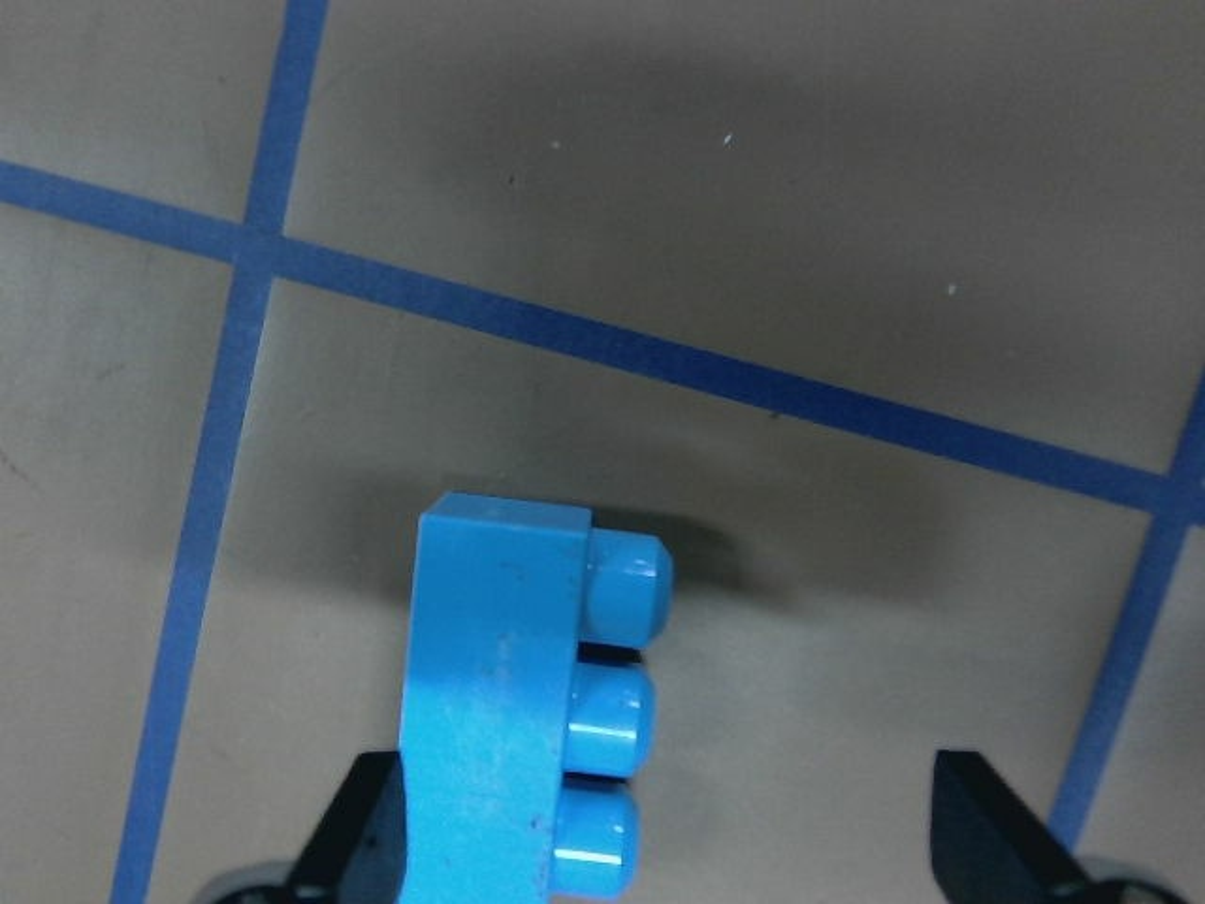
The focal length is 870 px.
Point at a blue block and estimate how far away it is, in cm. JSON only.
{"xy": [520, 582], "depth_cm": 19.3}
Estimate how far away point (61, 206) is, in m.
0.213
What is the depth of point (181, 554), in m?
0.224
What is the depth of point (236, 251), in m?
0.213
